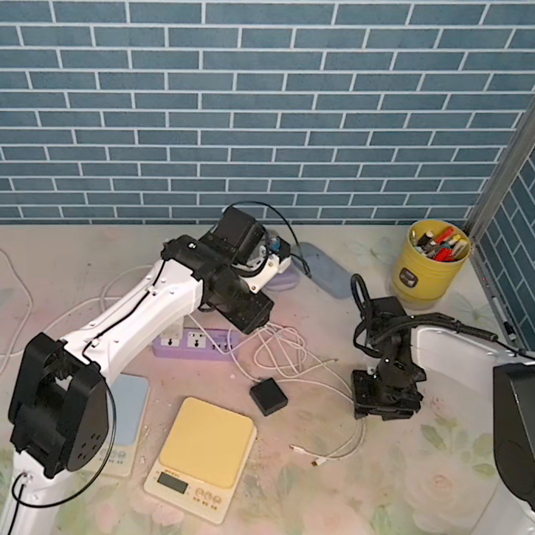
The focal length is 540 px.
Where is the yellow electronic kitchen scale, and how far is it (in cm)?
(196, 471), 86.2 cm
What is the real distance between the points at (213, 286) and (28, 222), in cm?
74.2
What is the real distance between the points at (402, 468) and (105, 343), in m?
0.601
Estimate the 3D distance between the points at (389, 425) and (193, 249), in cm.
51.1
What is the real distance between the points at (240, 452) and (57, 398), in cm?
40.5
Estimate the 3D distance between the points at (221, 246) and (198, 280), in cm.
9.7
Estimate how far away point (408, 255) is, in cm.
101.4
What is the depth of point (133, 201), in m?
1.205
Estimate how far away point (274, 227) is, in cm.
124.3
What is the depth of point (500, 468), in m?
0.542
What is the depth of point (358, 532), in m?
0.833
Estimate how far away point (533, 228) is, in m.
1.075
